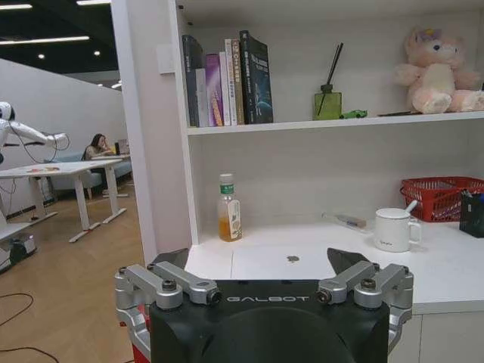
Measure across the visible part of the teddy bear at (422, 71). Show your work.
Physical size ≈ 20.8 cm
Edge pixels: (396, 71), (466, 71)
Size in the image = 466 − 396 = 70 px
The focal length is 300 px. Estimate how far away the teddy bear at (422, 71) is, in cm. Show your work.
Distance = focal length × physical size ÷ size in the image = 300 × 20.8 ÷ 70 = 89.1 cm
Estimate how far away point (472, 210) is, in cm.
79.2
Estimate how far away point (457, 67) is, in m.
0.892
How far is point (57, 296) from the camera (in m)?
1.955
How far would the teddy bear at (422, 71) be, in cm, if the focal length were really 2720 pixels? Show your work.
Distance = focal length × physical size ÷ size in the image = 2720 × 20.8 ÷ 70 = 808.2 cm
